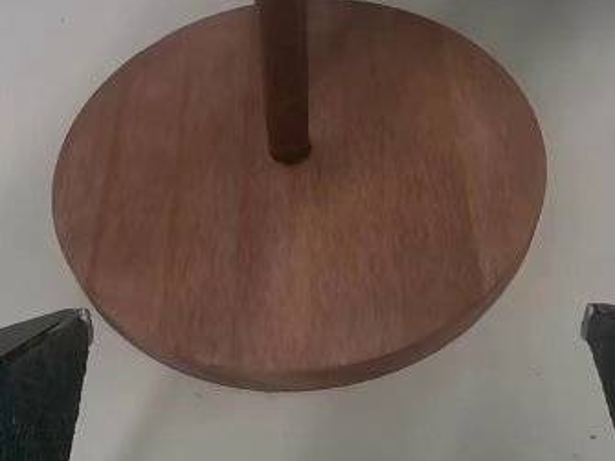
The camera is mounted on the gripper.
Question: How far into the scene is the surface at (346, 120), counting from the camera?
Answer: ~21.1 cm.

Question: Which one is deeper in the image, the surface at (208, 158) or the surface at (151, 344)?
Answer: The surface at (208, 158).

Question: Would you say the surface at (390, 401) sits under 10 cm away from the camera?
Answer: No.

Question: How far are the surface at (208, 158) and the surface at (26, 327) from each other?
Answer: ~12.2 cm.

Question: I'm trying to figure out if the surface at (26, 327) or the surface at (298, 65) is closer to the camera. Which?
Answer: The surface at (26, 327).

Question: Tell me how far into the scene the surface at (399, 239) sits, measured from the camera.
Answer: ~18.6 cm.

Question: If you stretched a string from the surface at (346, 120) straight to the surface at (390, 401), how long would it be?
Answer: ~8.1 cm.

